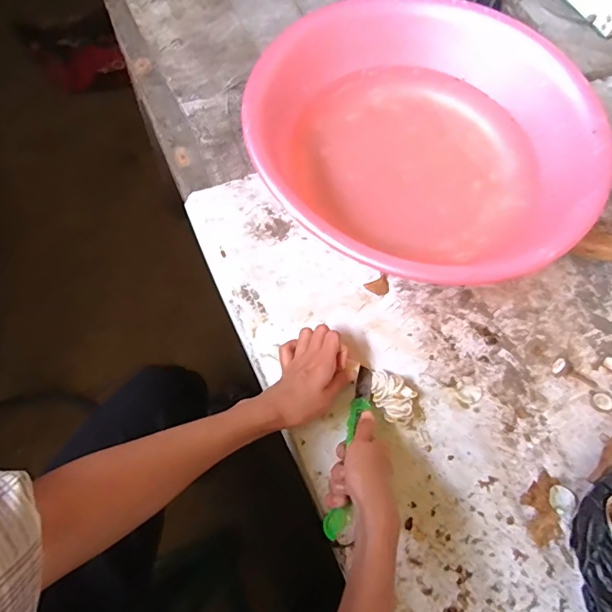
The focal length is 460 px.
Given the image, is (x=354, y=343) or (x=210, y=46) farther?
(x=210, y=46)

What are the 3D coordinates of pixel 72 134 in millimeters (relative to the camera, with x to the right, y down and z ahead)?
(-704, -519, 1380)

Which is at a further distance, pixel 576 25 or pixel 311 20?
pixel 576 25

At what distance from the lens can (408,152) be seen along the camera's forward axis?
643mm

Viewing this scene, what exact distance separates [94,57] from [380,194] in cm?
129.9

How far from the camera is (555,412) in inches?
20.68

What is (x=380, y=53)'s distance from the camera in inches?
25.47

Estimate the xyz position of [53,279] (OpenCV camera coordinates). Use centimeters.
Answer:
(-68.6, -7.2, 124.0)

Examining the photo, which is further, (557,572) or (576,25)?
(576,25)

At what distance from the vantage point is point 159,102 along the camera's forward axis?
0.661m

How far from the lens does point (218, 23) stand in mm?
736

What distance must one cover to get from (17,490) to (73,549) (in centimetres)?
6.4

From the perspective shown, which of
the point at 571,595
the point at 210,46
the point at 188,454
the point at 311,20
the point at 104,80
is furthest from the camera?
the point at 104,80

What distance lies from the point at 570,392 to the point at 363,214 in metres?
0.325

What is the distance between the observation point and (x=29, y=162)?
1344 millimetres

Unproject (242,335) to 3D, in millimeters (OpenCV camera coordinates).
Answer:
(-76, 35, 547)

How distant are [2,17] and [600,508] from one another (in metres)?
2.002

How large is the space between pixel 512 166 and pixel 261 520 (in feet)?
2.441

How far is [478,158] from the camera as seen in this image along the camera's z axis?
63.3cm

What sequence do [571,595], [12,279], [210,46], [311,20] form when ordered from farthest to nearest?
[12,279] > [210,46] > [311,20] > [571,595]

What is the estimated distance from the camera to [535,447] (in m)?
0.509

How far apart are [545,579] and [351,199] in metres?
0.473

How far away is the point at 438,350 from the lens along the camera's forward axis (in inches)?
21.42
